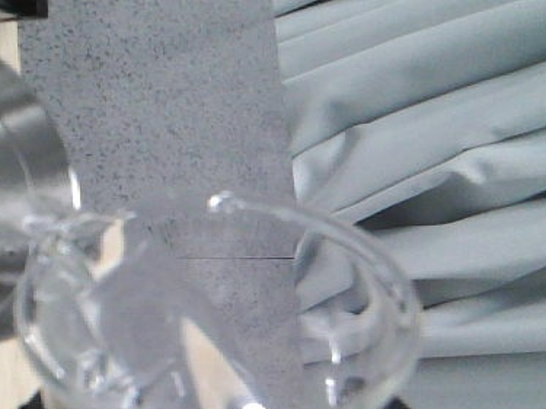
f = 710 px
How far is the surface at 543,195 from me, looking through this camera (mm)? Roughly 515 millimetres from the viewpoint.
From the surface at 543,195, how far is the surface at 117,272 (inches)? Straight line: 18.7 inches.
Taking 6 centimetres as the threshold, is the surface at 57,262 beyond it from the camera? yes
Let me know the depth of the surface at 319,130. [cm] It's roughly 59.8 centimetres from the lens.
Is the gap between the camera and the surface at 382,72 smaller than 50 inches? yes
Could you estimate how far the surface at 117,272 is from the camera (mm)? Looks like 87 millimetres.
